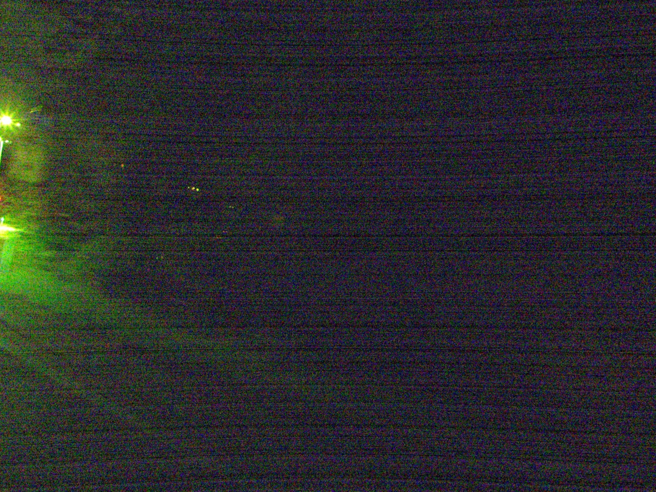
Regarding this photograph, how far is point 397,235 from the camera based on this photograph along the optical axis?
23.7 ft

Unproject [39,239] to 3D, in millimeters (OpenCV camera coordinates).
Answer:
(-8134, -173, 11331)

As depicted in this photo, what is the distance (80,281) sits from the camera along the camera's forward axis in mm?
8353

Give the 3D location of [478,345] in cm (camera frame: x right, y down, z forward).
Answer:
(229, 145, 614)

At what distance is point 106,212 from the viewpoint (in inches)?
458

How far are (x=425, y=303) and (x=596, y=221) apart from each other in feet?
9.53

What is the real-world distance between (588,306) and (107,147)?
1263 centimetres

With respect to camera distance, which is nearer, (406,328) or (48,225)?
(406,328)

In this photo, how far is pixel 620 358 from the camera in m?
5.11

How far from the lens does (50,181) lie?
12.5m

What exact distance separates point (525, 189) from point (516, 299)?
1616mm

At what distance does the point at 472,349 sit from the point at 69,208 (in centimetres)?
1180

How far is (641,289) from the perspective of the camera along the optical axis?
475 centimetres

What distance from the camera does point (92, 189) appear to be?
35.7ft

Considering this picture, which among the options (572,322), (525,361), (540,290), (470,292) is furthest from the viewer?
(470,292)

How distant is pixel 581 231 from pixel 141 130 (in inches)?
393

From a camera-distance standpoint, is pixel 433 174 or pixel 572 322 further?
pixel 433 174

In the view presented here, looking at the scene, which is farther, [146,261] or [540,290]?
[146,261]

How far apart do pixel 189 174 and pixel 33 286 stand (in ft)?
12.7

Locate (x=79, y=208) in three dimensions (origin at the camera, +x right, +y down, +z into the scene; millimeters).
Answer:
(-7060, -1028, 11452)

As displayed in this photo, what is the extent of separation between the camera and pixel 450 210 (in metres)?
5.84

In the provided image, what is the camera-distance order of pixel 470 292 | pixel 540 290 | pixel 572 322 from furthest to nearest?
pixel 470 292, pixel 540 290, pixel 572 322

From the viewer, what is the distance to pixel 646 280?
4844mm
